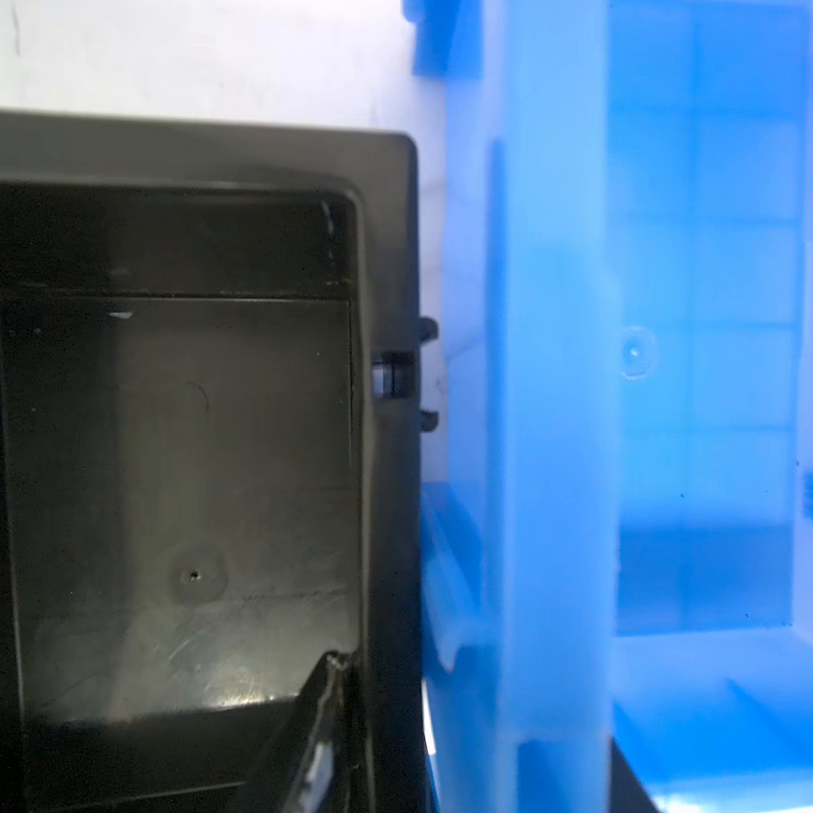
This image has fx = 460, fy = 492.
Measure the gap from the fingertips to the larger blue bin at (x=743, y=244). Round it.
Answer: 16 cm
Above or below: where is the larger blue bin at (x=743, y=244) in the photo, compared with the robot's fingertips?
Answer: above
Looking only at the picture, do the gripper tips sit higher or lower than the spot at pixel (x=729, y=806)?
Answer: higher
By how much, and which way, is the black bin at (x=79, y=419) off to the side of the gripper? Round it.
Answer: 10 cm to the left
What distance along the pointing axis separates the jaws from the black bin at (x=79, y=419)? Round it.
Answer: 6 cm
